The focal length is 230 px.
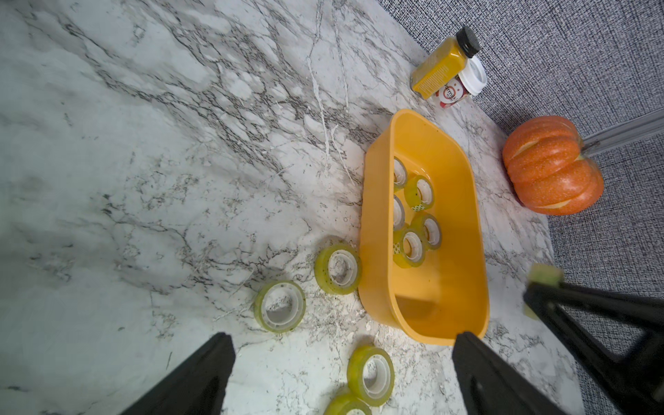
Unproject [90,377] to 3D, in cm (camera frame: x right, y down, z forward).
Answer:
(-14.6, 9.1, 13.6)

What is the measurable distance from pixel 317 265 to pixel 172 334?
0.389 ft

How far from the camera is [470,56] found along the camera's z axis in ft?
1.155

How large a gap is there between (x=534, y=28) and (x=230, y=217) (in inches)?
25.34

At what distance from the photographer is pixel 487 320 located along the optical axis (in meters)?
0.257

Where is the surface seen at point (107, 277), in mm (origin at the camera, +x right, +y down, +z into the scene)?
(-150, 40, 150)

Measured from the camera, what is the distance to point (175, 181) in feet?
0.599

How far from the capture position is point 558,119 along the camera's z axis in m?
0.499

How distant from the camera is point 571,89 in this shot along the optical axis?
0.545 meters

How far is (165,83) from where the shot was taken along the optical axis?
0.644 ft

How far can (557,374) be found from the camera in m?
0.457

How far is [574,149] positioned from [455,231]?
352mm

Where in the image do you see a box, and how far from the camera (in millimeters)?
(443,270), 317 millimeters

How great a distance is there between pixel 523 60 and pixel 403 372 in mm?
632

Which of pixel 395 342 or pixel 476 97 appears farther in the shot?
pixel 476 97

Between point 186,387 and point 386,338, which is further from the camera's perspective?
point 386,338

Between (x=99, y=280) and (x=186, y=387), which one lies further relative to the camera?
(x=99, y=280)

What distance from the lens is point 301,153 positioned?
25.4 cm
